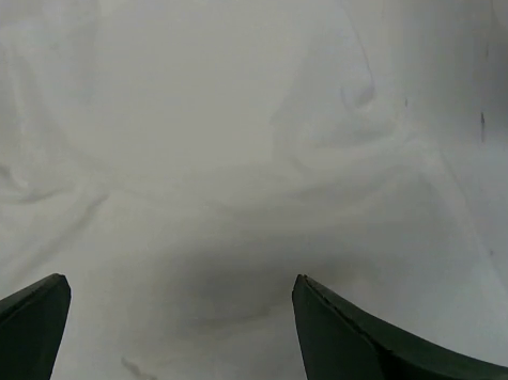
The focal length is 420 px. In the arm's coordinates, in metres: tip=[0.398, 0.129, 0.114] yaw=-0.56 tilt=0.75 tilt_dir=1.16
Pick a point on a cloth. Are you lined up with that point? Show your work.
Cloth: at (198, 138)
Spot straight below the gripper: (211, 243)
Offset right in the image ≈ -0.007 m
Offset up in the image ≈ 0.060 m
Image right, in the arm's axes = (cos(yaw), sin(yaw)) = (cos(-0.56), sin(-0.56)) = (0.847, -0.531)
Image up, in the arm's axes = (-sin(yaw), cos(yaw)) = (0.531, 0.847)
Move = offset right * image right + offset up * image up = -0.007 * (0.847, -0.531) + 0.060 * (0.531, 0.847) = (0.026, 0.055) m
New position = tip + move = (0.398, 0.129) + (0.026, 0.055) = (0.424, 0.184) m
Distance to move = sqrt(0.026^2 + 0.055^2) = 0.061 m
Lined up (within 0.02 m)? 0.061 >= 0.02, so no
